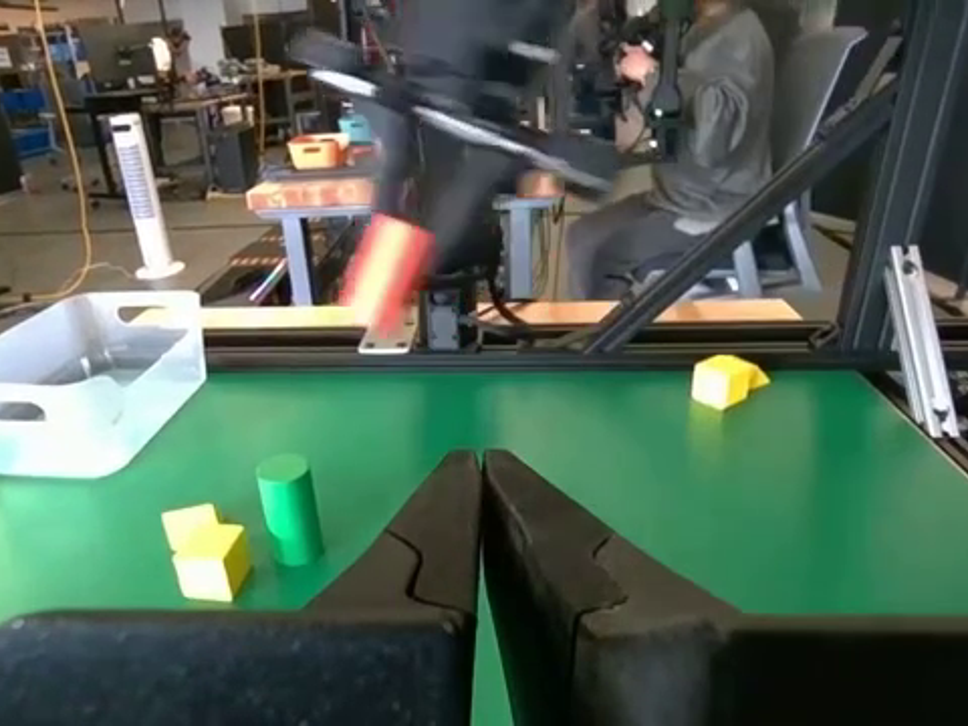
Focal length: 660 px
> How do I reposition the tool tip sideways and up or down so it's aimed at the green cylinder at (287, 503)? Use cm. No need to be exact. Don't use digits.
Left by nine centimetres and down by fourteen centimetres.
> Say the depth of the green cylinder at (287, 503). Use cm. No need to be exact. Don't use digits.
Thirty-six centimetres.
